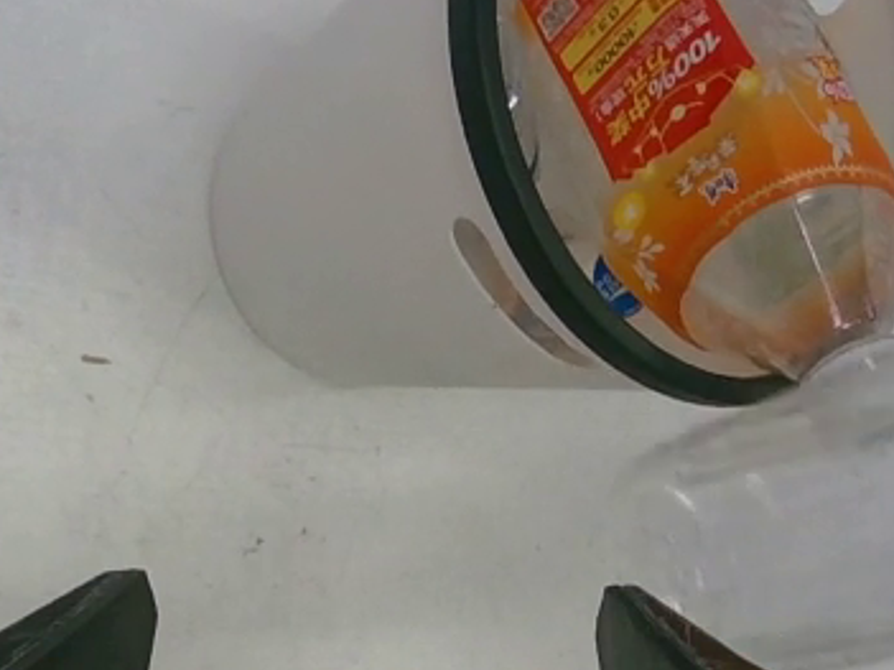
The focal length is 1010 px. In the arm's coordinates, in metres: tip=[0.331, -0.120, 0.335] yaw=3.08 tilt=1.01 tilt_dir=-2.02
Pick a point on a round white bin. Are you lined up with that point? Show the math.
Round white bin: at (390, 245)
Spot straight below the gripper: (10, 531)
Error right in the picture ≈ 0.086 m
Error up in the picture ≈ 0.096 m
Picture right, in the arm's axes = (cos(yaw), sin(yaw)) = (cos(3.08), sin(3.08)) = (-0.998, 0.062)
Picture up, in the arm's axes = (-sin(yaw), cos(yaw)) = (-0.062, -0.998)
Move = error right * picture right + error up * picture up = 0.086 * (-0.998, 0.062) + 0.096 * (-0.062, -0.998) = (-0.092, -0.090) m
Goal = tip + move = (0.331, -0.120) + (-0.092, -0.090) = (0.239, -0.210) m
Distance to move = sqrt((-0.092)^2 + (-0.090)^2) = 0.129 m
Lined up (within 0.02 m)? 0.129 >= 0.02, so no
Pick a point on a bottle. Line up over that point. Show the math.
Bottle: at (719, 182)
Spot straight below the gripper: (10, 531)
Error right in the picture ≈ 0.126 m
Error up in the picture ≈ 0.098 m
Picture right, in the arm's axes = (cos(yaw), sin(yaw)) = (cos(3.08), sin(3.08)) = (-0.998, 0.062)
Picture up, in the arm's axes = (-sin(yaw), cos(yaw)) = (-0.062, -0.998)
Move = error right * picture right + error up * picture up = 0.126 * (-0.998, 0.062) + 0.098 * (-0.062, -0.998) = (-0.132, -0.090) m
Goal = tip + move = (0.331, -0.120) + (-0.132, -0.090) = (0.199, -0.210) m
Distance to move = sqrt((-0.132)^2 + (-0.090)^2) = 0.160 m
Lined up already (within 0.02 m)? 0.160 >= 0.02, so no
